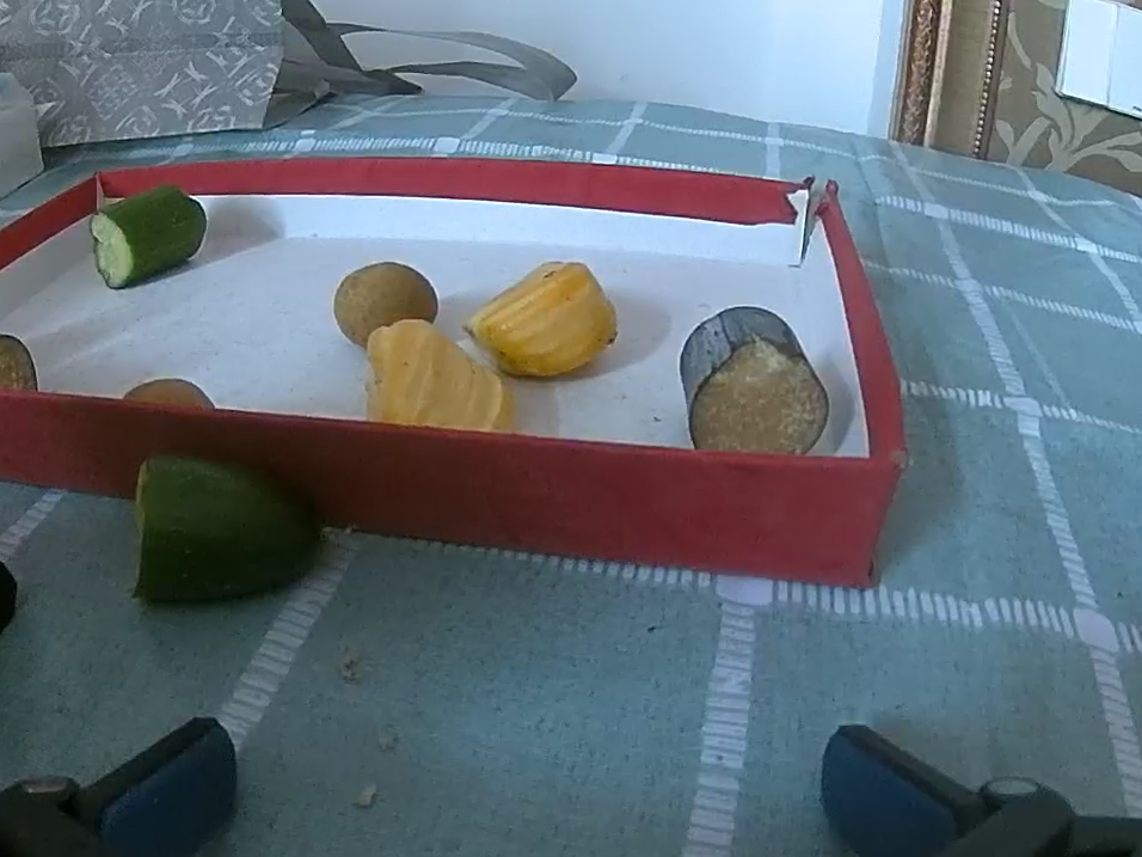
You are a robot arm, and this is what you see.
the green fruit at pixel (220,533) physical width: 28 mm
the green fruit at pixel (220,533) to the tray at pixel (599,475) straight line: 79 mm
sensor-to-tray at pixel (599,475) distance: 183 mm
